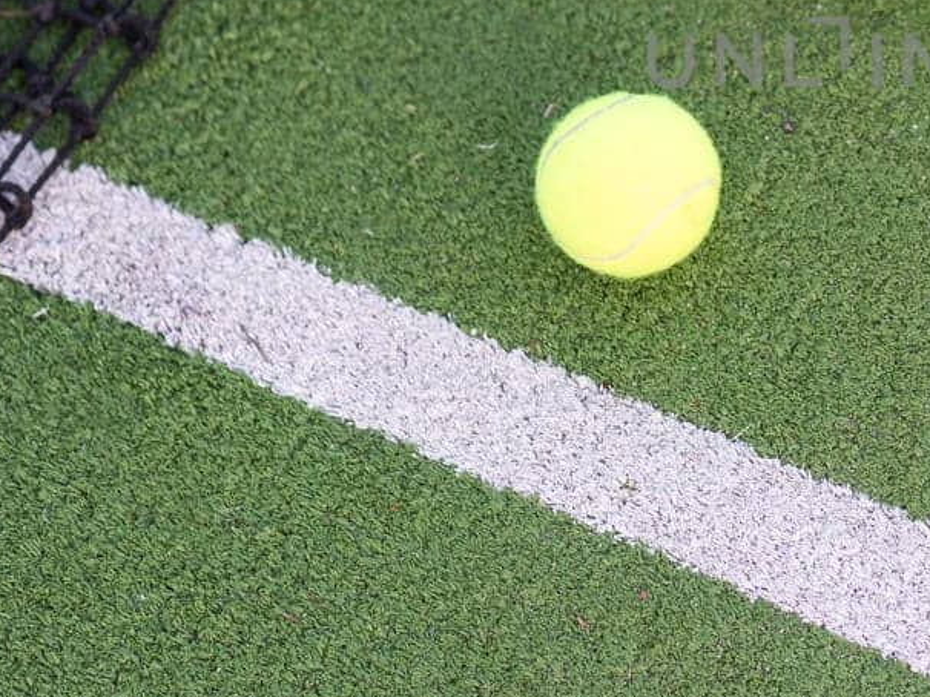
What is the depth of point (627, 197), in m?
1.633
